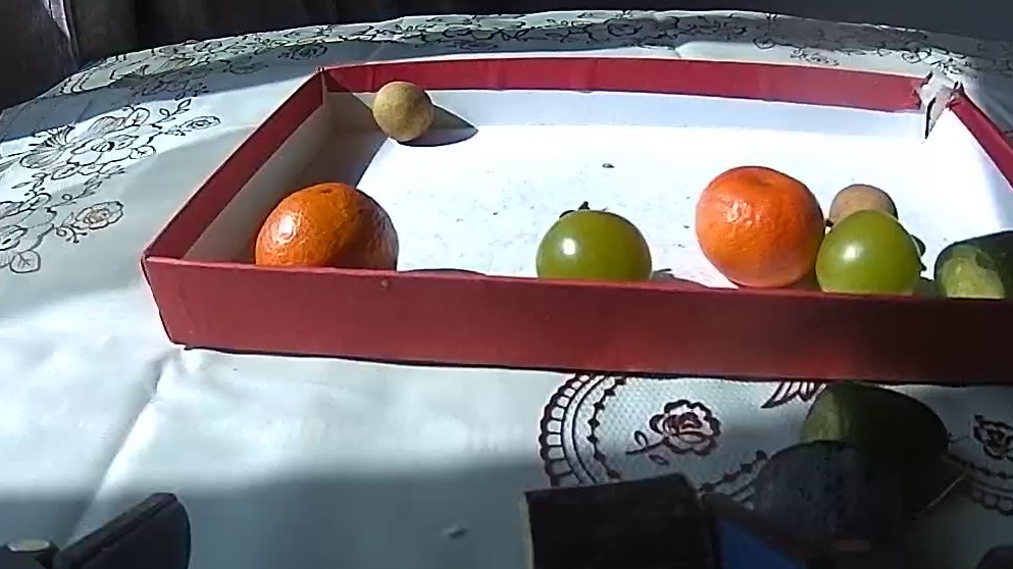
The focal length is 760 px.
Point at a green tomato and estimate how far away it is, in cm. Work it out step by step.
Position in the image: (589, 247)
Endpoints: (542, 240), (647, 246)
Size in the image = √((647 − 542)² + (246 − 240)²) = 105 px
True size ≈ 3.1 cm
Depth = focal length × true size ÷ size in the image = 760 × 3.1 ÷ 105 = 22.4 cm
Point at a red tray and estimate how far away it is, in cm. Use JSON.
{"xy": [826, 118], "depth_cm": 32.6}
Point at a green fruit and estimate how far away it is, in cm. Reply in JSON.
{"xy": [997, 265], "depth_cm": 19.1}
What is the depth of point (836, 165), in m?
0.30
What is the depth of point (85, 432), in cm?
21.1
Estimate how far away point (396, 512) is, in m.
0.18
